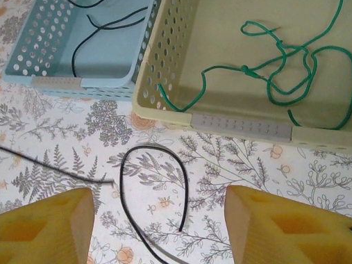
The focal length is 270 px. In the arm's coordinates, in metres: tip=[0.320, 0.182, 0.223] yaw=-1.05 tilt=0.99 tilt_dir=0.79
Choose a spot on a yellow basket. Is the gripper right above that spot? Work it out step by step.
Yellow basket: at (168, 48)
Spot straight below the gripper: (238, 225)
Offset right in the picture ≈ -0.043 m
Offset up in the picture ≈ 0.186 m
Picture right, in the arm's axes = (cos(yaw), sin(yaw)) = (cos(-1.05), sin(-1.05)) = (0.498, -0.867)
Picture up, in the arm's axes = (-sin(yaw), cos(yaw)) = (0.867, 0.498)
Move = offset right × picture right + offset up × picture up = -0.043 × (0.498, -0.867) + 0.186 × (0.867, 0.498) = (0.140, 0.130) m
Target = tip + move = (0.320, 0.182) + (0.140, 0.130) = (0.460, 0.312) m
Length of the move = √(0.140² + 0.130²) = 0.191 m
Lined up (within 0.02 m)? 0.191 ≥ 0.02, so no
